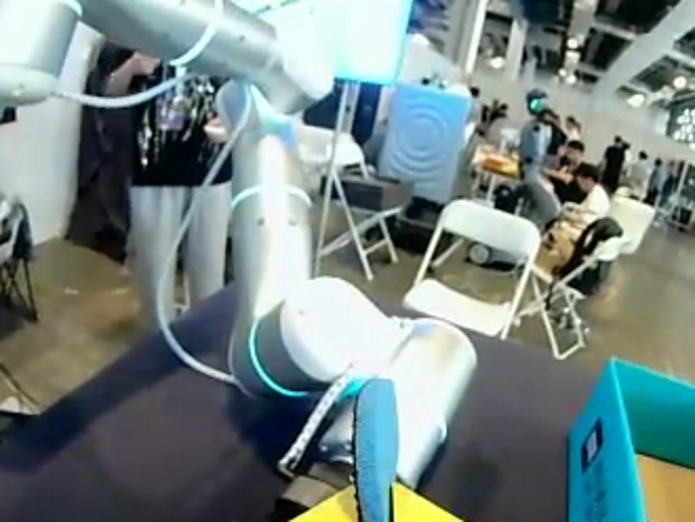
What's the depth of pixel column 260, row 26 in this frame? 49 cm
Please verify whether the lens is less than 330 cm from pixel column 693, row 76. No
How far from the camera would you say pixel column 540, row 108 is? 309 cm
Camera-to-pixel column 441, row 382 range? 41 cm
